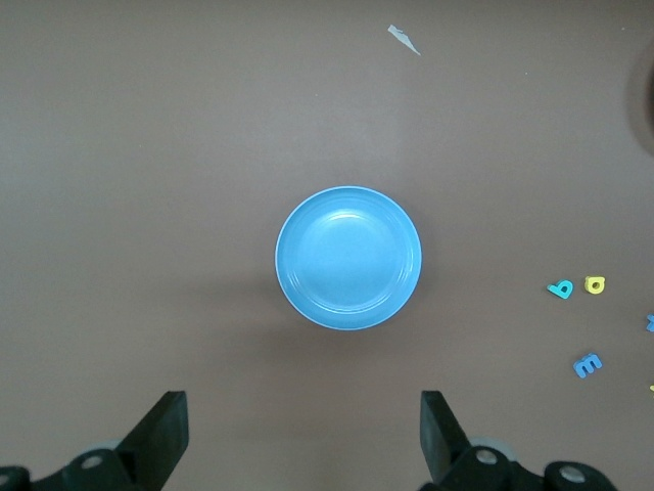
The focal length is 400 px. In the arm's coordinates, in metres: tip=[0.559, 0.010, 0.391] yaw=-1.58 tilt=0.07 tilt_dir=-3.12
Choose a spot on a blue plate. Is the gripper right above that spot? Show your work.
Blue plate: pixel (348, 256)
Going straight down, the gripper lands at: (322, 250)
Error right in the image ≈ 0.036 m
Error up in the image ≈ -0.009 m
Image right, in the arm's axes = (cos(yaw), sin(yaw)) = (cos(-1.58), sin(-1.58)) = (-0.009, -1.000)
Image up, in the arm's axes = (-sin(yaw), cos(yaw)) = (1.000, -0.009)
Move = error right * image right + error up * image up = 0.036 * (-0.009, -1.000) + (-0.009) * (1.000, -0.009) = (-0.009, -0.036) m
New position = tip + move = (0.559, 0.010) + (-0.009, -0.036) = (0.550, -0.026) m
Length of the move = sqrt((-0.009)^2 + (-0.036)^2) = 0.037 m
Lined up (within 0.02 m)? 0.037 >= 0.02, so no
